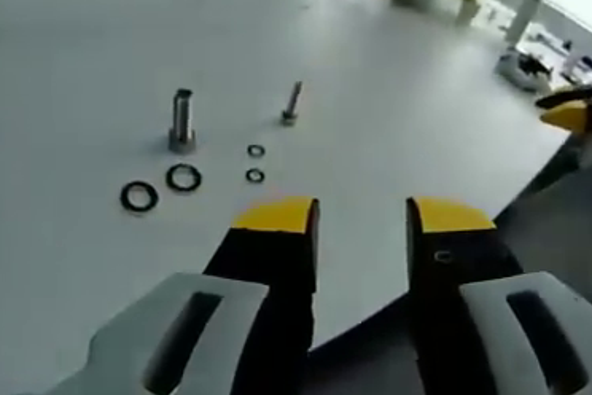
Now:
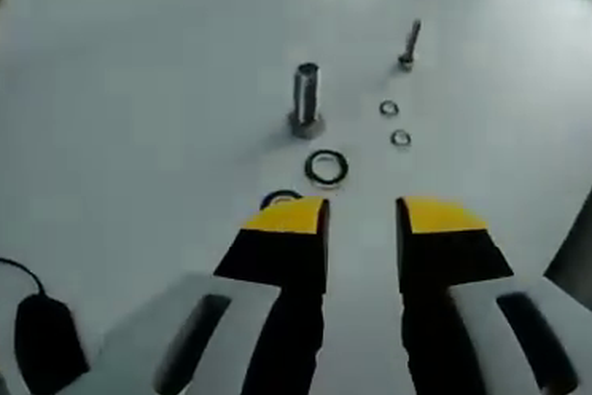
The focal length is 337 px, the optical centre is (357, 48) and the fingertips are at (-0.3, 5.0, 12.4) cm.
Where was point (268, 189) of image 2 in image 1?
[131, 179]
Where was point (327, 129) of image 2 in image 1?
[197, 151]
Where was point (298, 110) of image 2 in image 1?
[176, 128]
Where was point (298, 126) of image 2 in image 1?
[174, 141]
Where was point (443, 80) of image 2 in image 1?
[320, 139]
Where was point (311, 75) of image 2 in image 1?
[185, 99]
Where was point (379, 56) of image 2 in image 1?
[266, 107]
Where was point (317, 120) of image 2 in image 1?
[189, 140]
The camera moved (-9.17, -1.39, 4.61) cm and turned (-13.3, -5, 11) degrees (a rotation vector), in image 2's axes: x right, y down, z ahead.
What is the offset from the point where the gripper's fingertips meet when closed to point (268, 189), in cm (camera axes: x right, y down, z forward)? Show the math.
In image 1: (131, 179)
Lens distortion: too large to triangulate
Depth ≈ 23.3 cm
Right of the camera ≈ -6.7 cm
Down from the camera ≈ 10.7 cm
From the fingertips = (right, down, depth) − fingertips = (-6.7, 10.7, 23.3) − (-0.3, 5.0, 12.4) = (-6.4, 5.7, 10.9) cm
Between the fingers? no
